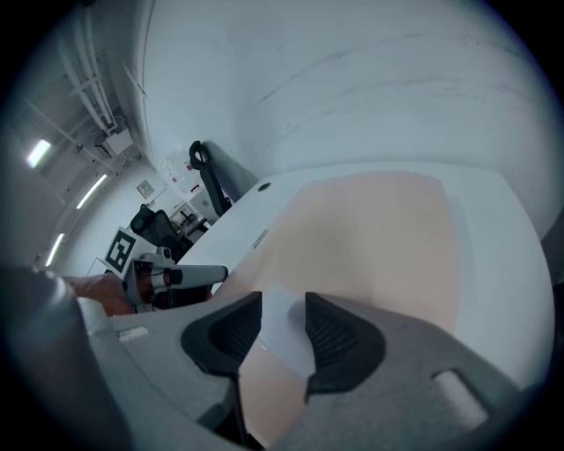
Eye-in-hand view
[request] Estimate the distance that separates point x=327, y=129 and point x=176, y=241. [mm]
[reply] 1493
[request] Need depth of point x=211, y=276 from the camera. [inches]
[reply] 6.6
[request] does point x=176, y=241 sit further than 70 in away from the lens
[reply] No
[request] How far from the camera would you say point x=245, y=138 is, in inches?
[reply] 22.6
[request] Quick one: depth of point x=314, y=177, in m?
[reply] 0.434
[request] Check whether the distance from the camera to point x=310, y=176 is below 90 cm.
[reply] Yes
